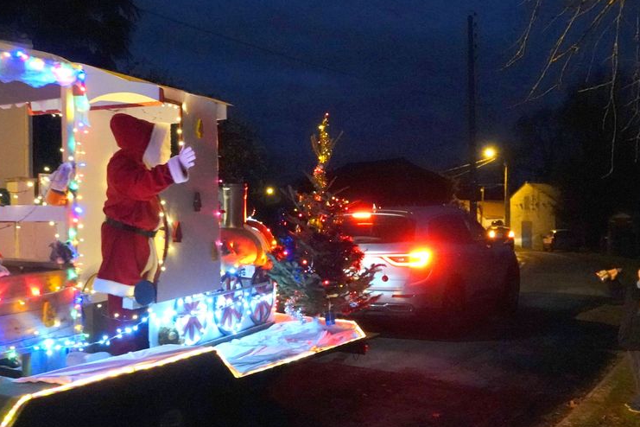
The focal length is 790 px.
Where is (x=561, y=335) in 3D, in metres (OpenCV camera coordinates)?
(3.50, 1.78, 11.85)

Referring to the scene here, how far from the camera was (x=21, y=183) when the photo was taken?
7463 millimetres

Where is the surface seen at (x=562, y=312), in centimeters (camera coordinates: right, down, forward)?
(426, 175, 1439)

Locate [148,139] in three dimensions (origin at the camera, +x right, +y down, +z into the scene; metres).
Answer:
(-1.35, -0.58, 6.12)

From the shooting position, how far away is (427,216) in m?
11.5

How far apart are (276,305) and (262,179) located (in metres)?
14.5

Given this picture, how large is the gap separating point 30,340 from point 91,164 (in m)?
1.65

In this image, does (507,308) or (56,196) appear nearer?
(56,196)

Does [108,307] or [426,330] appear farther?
[426,330]

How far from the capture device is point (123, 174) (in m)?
5.92

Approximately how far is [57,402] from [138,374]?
2.25 feet

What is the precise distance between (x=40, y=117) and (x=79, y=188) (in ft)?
32.0

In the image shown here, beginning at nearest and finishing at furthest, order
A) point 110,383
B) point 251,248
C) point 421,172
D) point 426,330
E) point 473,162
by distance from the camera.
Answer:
point 110,383
point 251,248
point 426,330
point 473,162
point 421,172

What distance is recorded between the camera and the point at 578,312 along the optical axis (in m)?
14.4

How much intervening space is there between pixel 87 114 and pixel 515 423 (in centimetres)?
458

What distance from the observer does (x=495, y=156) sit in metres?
40.6

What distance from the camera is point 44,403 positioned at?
445cm

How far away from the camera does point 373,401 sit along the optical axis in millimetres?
7894

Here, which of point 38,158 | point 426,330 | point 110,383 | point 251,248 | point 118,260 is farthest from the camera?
point 38,158

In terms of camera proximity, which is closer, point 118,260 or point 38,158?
point 118,260

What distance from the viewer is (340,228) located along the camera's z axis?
959 cm

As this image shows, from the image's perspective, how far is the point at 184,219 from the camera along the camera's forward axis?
6710 mm

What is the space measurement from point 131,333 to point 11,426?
2.01 metres
